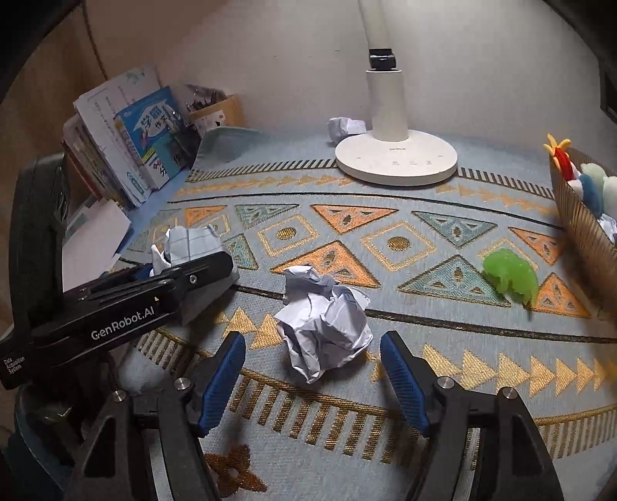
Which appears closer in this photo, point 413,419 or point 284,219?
point 413,419

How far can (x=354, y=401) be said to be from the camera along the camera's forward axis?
0.118 metres

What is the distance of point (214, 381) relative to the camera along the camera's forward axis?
0.254 feet

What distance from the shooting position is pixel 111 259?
0.287 m

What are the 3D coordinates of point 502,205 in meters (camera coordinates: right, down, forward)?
(0.202, -0.072, 0.184)

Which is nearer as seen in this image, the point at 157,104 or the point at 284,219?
the point at 284,219

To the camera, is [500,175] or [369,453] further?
[500,175]

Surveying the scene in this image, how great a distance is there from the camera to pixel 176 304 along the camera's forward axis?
10.2 cm

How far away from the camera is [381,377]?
0.123 m

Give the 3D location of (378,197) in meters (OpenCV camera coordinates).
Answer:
(0.068, -0.076, 0.225)

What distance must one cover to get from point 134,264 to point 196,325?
181mm

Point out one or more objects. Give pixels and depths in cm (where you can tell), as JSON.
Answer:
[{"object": "white lamp", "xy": [397, 158], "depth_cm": 24.0}, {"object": "woven basket", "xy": [582, 227]}, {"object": "green toy", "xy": [509, 276], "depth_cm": 12.2}, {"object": "patterned mat", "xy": [405, 216], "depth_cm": 20.1}]

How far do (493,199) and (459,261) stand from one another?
0.372 feet

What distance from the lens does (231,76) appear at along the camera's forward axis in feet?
1.037

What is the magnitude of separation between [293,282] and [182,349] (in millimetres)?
115

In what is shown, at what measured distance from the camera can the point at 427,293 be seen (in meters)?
0.150

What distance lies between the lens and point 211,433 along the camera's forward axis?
0.386 feet
